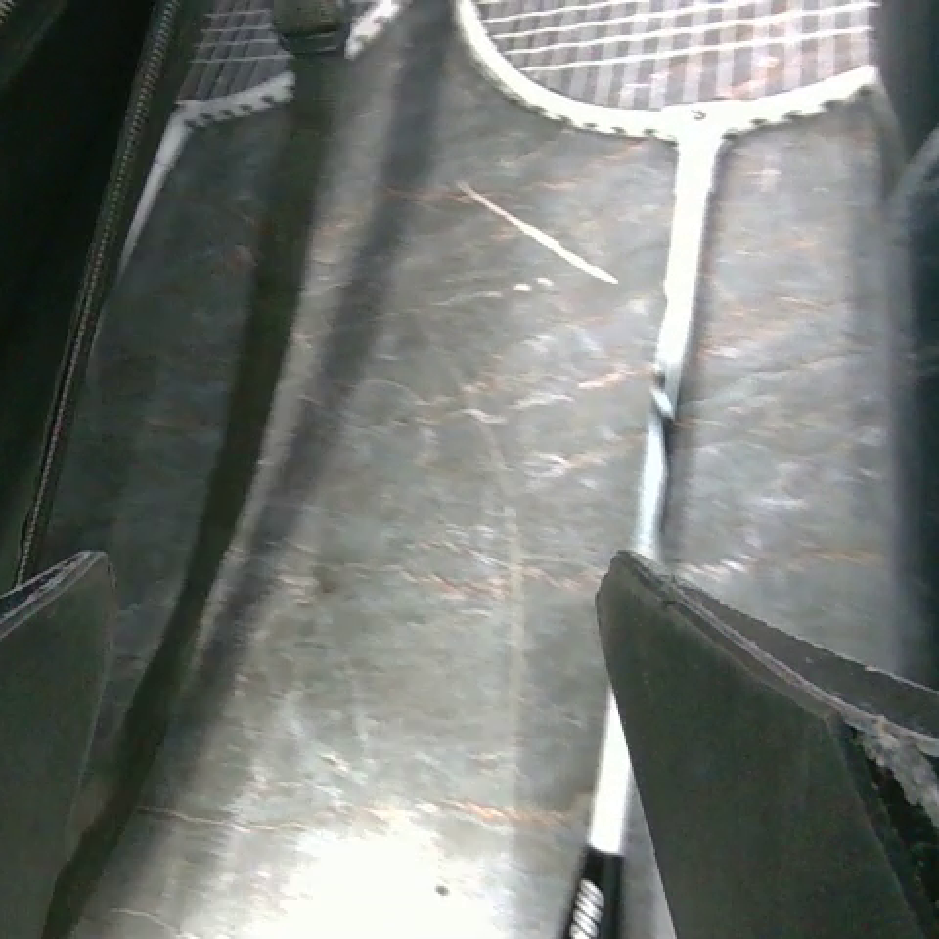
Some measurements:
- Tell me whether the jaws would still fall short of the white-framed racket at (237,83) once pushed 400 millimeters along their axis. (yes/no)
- no
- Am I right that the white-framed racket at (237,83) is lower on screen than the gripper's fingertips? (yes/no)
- no
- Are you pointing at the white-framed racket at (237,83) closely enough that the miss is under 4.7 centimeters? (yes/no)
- no
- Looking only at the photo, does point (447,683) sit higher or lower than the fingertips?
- lower
